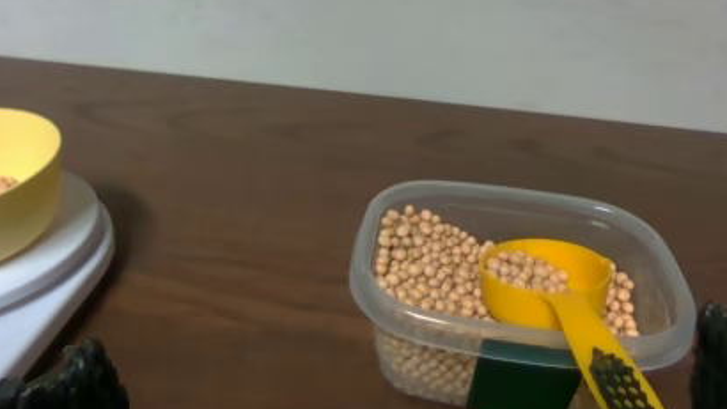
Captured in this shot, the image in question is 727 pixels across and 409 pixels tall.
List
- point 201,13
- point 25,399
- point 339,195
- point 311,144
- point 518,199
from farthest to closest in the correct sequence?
point 201,13 > point 311,144 > point 339,195 > point 518,199 > point 25,399

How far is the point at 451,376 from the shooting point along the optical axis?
27.2cm

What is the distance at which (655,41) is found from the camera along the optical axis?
0.56 meters

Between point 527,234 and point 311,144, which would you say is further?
point 311,144

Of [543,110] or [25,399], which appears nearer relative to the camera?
[25,399]

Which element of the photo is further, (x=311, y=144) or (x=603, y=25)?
(x=603, y=25)

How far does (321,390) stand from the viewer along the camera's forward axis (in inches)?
11.88

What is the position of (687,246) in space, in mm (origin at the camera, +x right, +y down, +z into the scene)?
(244, 32, 422)

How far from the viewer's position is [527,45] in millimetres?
574

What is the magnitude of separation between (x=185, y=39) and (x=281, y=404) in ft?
1.47

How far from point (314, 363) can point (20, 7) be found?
541 millimetres

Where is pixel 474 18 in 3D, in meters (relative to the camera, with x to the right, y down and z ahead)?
(0.112, -0.187, 0.566)

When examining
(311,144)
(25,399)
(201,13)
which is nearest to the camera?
(25,399)

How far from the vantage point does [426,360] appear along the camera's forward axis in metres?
0.27

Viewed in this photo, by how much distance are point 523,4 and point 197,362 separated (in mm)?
445

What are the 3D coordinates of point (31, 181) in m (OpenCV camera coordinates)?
(-0.168, -0.012, 0.298)

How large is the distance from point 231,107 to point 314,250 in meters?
0.24

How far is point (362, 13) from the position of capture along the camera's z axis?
57.7 centimetres

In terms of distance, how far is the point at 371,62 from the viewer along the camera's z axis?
60.4 centimetres

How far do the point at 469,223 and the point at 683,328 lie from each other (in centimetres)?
12.4

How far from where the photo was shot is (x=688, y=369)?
12.65 inches

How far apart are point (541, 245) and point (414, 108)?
0.31 m

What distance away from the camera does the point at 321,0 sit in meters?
0.57
